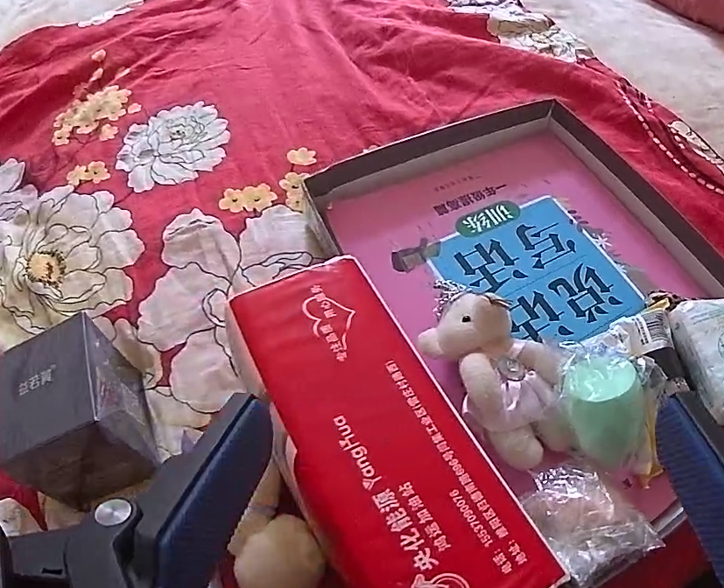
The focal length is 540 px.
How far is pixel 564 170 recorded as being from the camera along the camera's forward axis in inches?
15.47

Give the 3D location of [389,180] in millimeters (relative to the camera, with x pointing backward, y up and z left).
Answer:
(-382, 81, -19)

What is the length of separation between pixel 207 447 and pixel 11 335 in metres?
0.326

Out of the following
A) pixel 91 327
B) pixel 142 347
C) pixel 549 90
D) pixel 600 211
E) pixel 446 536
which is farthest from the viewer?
pixel 549 90

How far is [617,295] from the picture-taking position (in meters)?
0.328

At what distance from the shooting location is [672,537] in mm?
244

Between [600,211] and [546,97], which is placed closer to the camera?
[600,211]

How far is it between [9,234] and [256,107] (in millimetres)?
250

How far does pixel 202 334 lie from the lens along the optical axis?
1.066 ft

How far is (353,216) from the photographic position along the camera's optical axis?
367mm

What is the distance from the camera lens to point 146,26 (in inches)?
20.71

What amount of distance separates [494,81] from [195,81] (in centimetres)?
29.0

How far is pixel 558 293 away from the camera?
0.331 m

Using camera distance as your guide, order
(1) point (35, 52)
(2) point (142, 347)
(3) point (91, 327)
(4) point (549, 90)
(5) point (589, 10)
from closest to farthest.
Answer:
1. (3) point (91, 327)
2. (2) point (142, 347)
3. (4) point (549, 90)
4. (1) point (35, 52)
5. (5) point (589, 10)

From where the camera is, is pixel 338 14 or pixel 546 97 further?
pixel 338 14

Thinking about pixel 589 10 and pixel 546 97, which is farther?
pixel 589 10

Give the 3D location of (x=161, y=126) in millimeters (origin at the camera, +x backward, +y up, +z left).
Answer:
(-452, 146, 188)

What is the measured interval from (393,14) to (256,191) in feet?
0.898

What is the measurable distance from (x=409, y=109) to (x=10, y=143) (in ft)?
1.345

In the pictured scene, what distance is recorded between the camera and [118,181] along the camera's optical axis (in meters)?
0.414

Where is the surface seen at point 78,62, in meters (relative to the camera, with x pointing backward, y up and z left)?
(-0.488, 0.236, 0.321)

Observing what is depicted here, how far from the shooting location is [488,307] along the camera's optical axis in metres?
0.281

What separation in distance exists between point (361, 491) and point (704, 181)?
1.246 ft
